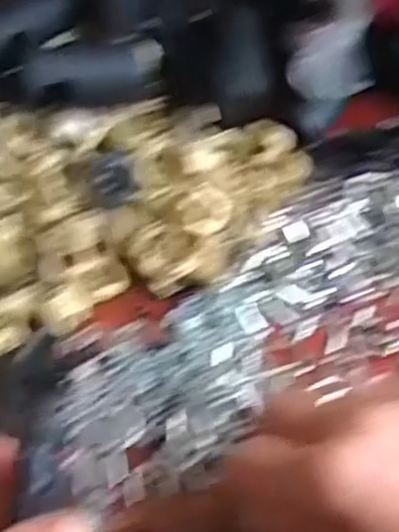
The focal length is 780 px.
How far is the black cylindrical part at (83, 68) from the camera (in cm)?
39.3
